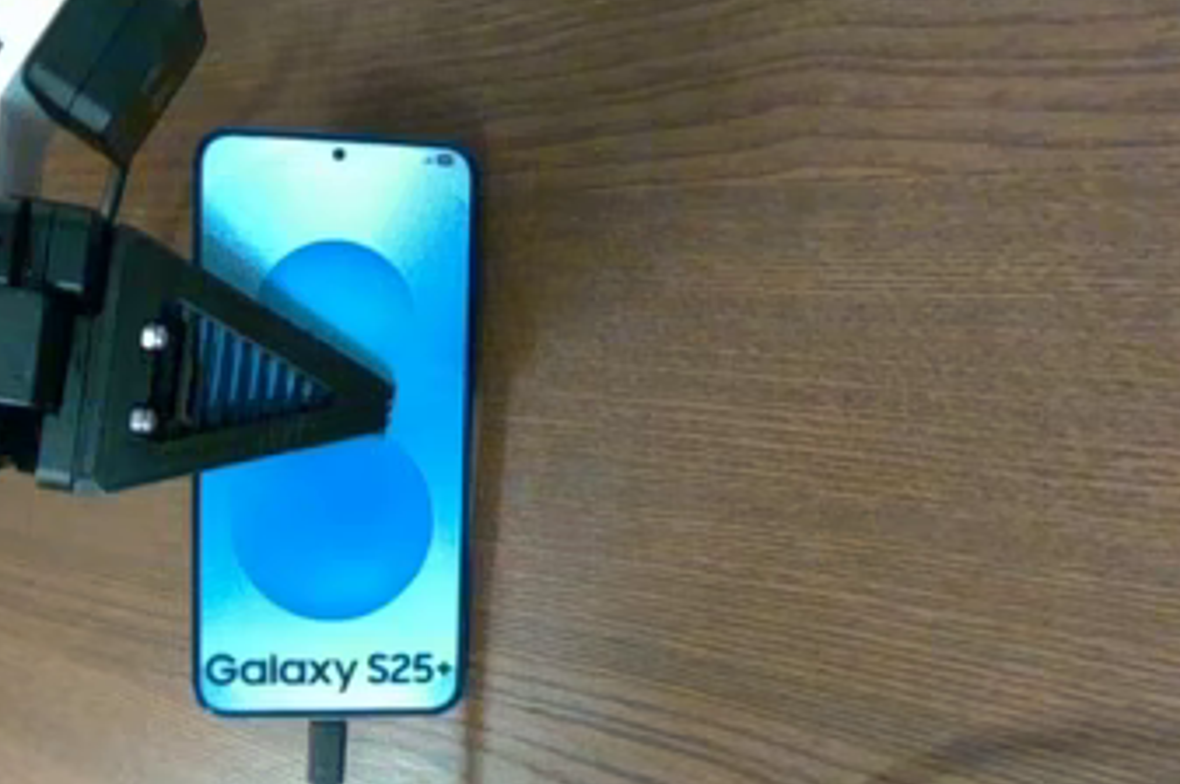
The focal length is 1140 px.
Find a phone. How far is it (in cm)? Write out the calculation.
Location: (330, 215)
Opposite edges: (331, 713), (337, 139)
Size in pixels = √((337 − 331)² + (713 − 139)²) = 574 px
True size ≈ 15.9 cm
Distance = focal length × true size / size in pixels = 1140 × 15.9 / 574 = 31.6 cm
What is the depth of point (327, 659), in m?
0.322
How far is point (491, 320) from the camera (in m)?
0.326
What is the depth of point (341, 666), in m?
0.322
